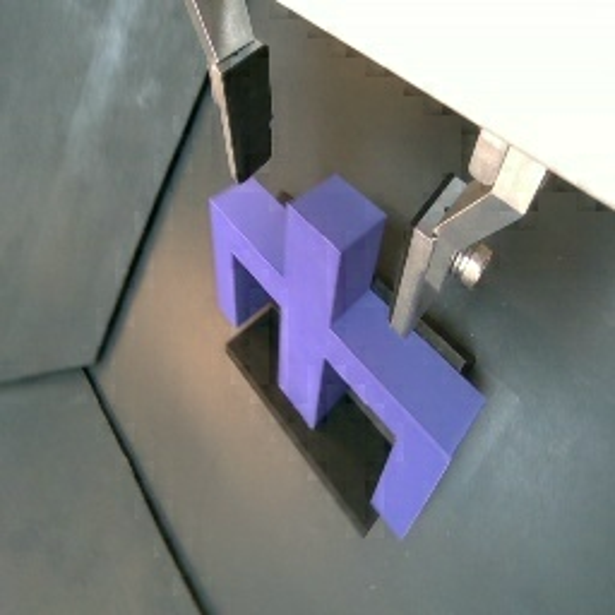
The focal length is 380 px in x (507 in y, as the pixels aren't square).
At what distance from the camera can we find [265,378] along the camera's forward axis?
0.760 feet

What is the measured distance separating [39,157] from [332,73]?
24.9 cm

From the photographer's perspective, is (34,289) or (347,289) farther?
(34,289)

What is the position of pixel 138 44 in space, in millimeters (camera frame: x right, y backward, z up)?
(-131, -298, 158)

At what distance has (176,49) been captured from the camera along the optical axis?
302 mm

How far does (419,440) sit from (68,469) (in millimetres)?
319

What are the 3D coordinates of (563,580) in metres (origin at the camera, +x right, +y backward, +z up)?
(0.126, -0.179, -0.099)

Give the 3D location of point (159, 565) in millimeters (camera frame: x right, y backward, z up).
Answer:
(-112, -296, -155)

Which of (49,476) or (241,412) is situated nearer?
(241,412)

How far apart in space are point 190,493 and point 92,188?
21.3cm

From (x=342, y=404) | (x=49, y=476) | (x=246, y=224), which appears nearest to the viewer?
(x=246, y=224)

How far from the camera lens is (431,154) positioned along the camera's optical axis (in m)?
0.221

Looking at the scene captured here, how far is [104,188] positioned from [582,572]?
379mm

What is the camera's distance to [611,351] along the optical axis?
174 millimetres

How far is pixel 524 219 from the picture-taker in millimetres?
195

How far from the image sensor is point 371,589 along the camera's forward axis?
0.225m

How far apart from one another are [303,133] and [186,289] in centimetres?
13.8

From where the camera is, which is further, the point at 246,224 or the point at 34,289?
the point at 34,289

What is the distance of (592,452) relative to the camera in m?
0.176

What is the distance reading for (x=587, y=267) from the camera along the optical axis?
7.11 inches

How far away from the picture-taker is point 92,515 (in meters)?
0.312

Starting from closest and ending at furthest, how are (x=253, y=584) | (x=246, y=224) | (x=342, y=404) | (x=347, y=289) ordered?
(x=347, y=289) < (x=246, y=224) < (x=342, y=404) < (x=253, y=584)

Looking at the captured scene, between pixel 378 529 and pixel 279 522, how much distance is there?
0.071m
